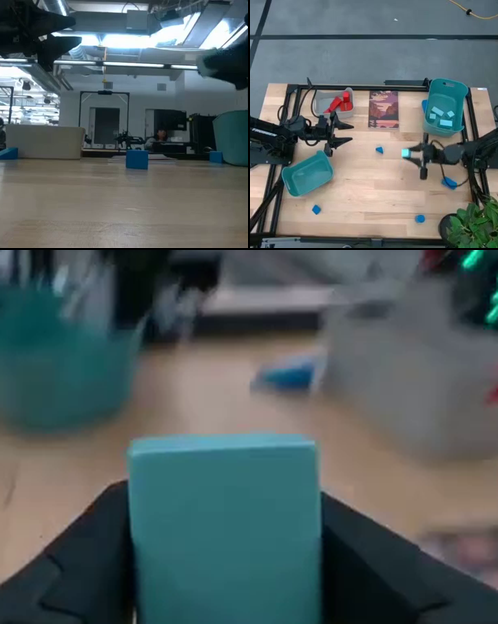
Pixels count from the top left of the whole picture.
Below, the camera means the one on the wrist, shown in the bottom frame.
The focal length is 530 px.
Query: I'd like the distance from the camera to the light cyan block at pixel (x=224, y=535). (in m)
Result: Its depth is about 0.081 meters.
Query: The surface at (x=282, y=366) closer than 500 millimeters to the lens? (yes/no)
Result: no
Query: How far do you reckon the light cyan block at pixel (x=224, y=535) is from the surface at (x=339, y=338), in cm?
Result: About 45.4 centimeters, straight-line.
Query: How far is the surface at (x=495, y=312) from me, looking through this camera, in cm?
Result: Approximately 343.7 centimeters.
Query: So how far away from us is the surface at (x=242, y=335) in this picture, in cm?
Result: Close to 66.3 centimeters.
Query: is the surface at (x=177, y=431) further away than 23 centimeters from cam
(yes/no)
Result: yes
